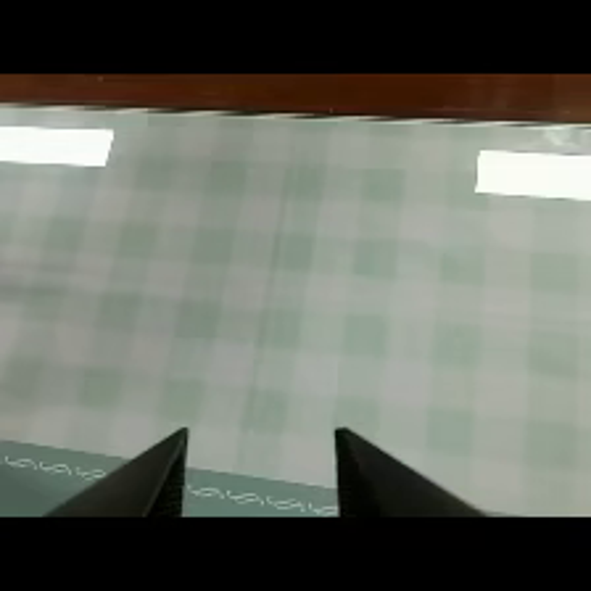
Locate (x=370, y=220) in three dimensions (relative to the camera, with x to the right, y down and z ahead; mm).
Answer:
(111, -105, 589)

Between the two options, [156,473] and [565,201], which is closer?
[156,473]

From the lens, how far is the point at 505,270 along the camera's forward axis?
21.67 inches

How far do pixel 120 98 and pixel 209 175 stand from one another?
0.498 ft

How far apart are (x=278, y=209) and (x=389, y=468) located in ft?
1.56

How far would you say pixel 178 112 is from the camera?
0.67 meters

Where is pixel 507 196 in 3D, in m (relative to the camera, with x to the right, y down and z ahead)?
(0.238, -0.125, 0.574)

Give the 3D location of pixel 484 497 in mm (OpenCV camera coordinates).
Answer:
(183, 136, 488)

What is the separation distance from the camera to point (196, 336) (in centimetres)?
57.3

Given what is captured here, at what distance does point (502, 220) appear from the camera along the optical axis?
567 mm

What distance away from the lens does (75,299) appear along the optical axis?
605 mm

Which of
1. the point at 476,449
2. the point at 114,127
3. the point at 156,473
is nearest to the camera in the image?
the point at 156,473

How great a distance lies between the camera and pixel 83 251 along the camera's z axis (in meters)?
0.62

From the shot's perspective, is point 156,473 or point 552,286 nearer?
point 156,473

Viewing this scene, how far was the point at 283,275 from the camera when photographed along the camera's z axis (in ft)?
1.91

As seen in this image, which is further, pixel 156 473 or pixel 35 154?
pixel 35 154

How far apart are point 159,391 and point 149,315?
3.08 inches

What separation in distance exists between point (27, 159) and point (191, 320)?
11.10 inches

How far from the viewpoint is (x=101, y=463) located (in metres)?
0.54

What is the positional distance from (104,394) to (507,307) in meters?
0.38

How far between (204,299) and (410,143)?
0.26 m

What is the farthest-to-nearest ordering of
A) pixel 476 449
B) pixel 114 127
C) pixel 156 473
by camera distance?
pixel 114 127, pixel 476 449, pixel 156 473

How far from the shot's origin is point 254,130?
0.65 metres
